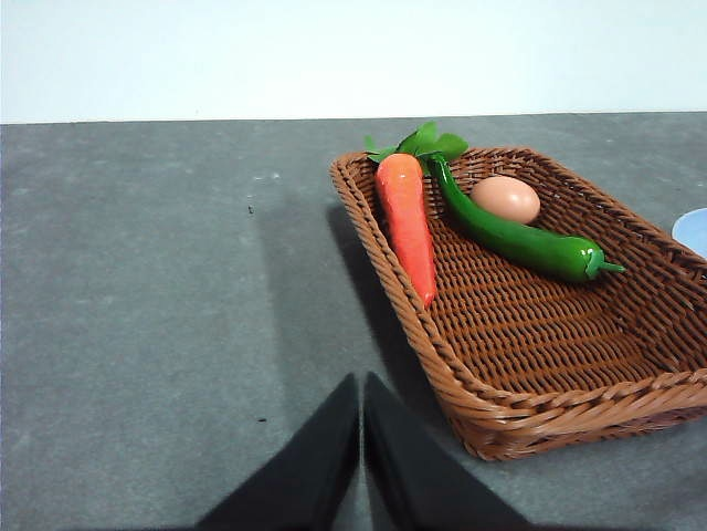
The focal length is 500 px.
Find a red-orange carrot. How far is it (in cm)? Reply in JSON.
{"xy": [407, 221], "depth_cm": 36.6}
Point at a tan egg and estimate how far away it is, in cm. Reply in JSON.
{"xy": [506, 198], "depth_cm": 41.7}
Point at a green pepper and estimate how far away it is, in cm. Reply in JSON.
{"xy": [513, 238], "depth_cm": 37.9}
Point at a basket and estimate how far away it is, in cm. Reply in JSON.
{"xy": [531, 409], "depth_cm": 19.8}
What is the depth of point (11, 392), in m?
0.28
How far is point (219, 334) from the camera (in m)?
0.33
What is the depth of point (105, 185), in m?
0.51
